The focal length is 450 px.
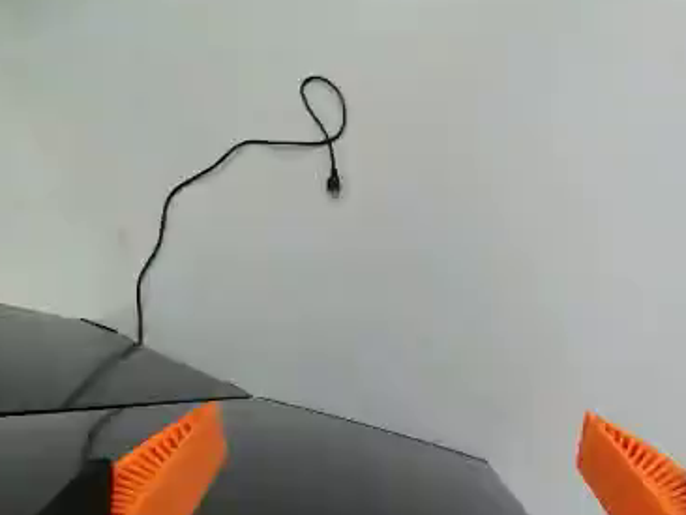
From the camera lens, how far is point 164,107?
3.752ft

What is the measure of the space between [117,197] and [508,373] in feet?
3.052

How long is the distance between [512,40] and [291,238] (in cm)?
66.4

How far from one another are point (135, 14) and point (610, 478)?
54.81 inches

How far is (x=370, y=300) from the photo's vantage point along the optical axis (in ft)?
3.027

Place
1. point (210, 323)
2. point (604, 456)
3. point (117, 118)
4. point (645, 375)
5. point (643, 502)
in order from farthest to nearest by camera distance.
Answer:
point (117, 118) > point (210, 323) > point (645, 375) > point (604, 456) > point (643, 502)

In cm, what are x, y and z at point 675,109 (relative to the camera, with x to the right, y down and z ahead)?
(71.4, -32.0, 92.8)

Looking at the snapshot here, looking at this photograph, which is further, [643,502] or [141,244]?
[141,244]

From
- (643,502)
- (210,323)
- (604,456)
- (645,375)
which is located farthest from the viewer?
(210,323)

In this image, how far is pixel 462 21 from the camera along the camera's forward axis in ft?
3.526

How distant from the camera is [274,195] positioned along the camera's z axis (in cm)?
103.2

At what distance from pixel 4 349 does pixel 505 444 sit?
771mm

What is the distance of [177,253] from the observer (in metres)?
1.035

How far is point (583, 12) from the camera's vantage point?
3.378 ft

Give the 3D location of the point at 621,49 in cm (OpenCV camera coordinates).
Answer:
(61.6, -45.8, 98.9)

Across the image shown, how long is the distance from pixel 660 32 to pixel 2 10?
5.147 ft

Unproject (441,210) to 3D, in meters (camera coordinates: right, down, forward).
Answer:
(0.210, -0.095, 0.953)

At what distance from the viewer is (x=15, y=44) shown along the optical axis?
1269 millimetres

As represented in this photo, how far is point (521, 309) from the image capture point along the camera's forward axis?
857 millimetres

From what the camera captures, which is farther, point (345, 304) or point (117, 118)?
point (117, 118)

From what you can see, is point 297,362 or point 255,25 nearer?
point 297,362

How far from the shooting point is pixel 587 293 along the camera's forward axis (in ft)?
2.763

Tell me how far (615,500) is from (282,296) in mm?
856
